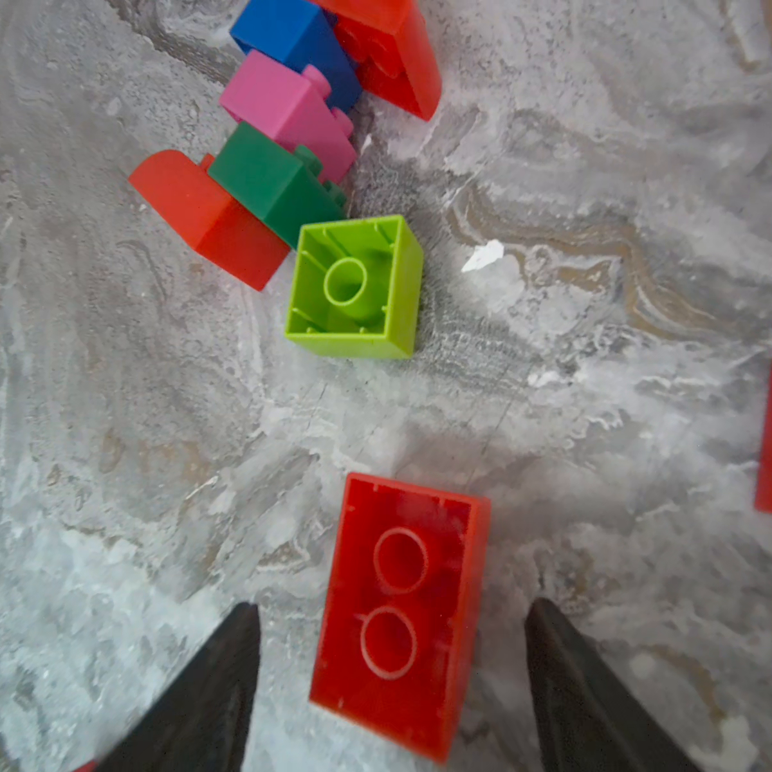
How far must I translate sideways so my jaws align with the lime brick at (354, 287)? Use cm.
1.3 cm to the left.

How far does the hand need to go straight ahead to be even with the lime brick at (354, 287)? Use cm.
5.9 cm.

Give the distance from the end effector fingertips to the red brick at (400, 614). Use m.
0.003 m.

